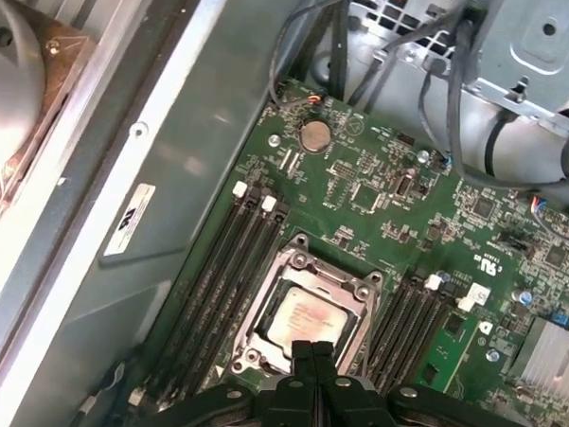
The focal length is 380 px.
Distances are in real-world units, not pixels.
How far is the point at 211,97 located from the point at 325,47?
0.140 meters

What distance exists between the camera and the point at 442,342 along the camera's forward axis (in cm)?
23.2

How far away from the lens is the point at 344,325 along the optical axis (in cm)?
24.1

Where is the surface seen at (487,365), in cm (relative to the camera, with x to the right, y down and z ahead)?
(13.5, 10.2, 24.6)

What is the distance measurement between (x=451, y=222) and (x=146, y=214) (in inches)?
7.62

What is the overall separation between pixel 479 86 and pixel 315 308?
0.156m

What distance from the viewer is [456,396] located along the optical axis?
0.247m

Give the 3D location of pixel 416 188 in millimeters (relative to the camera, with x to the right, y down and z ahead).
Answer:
(86, -16, 244)

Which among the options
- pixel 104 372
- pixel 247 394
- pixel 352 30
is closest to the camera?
pixel 247 394

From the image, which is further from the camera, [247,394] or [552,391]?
[552,391]

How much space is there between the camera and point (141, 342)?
0.253 m

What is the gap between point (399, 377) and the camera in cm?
24.4

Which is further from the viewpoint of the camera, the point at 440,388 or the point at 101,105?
the point at 440,388

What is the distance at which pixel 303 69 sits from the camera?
0.270m

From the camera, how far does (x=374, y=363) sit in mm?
246

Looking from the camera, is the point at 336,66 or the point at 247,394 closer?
the point at 247,394

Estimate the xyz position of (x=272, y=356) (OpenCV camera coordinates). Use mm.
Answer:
(-8, 92, 243)

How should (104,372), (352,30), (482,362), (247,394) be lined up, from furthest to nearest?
(352,30) > (482,362) > (104,372) > (247,394)

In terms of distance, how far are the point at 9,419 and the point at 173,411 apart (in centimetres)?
4.9

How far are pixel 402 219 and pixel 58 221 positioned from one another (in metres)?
0.204

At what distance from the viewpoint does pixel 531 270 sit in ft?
0.812

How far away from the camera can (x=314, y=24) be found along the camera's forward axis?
270mm
